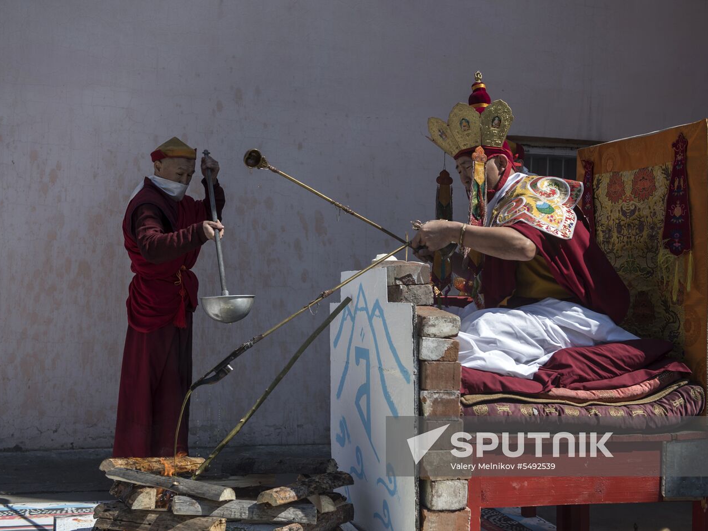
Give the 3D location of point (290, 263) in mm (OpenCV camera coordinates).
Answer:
(-474, -13, 5698)

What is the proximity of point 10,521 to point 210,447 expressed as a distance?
68.1 inches

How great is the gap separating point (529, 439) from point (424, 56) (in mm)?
3839

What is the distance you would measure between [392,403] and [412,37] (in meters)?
3.81

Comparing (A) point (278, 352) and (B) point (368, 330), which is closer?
(B) point (368, 330)

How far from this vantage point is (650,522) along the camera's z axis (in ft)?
14.2

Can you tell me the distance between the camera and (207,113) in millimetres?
5576

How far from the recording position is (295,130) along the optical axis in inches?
225

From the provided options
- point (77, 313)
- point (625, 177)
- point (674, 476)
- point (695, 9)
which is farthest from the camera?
point (695, 9)

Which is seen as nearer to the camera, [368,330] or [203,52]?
[368,330]

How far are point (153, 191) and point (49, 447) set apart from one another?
220 cm

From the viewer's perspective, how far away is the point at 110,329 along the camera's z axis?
5388mm

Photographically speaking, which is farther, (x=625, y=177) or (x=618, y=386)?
(x=625, y=177)

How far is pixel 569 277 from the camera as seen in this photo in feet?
11.1

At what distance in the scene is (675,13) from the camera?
21.7 feet

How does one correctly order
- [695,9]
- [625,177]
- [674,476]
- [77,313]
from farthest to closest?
1. [695,9]
2. [77,313]
3. [625,177]
4. [674,476]

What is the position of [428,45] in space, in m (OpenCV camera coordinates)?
(0.59, -1.73, 6.00)

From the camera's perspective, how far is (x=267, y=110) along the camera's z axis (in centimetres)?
568

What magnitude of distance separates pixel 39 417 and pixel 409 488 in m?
3.43

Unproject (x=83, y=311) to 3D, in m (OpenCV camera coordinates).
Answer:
(-1.90, 0.32, 5.36)

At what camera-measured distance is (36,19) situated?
17.4ft

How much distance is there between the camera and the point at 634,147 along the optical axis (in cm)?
395

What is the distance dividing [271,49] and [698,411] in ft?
12.9
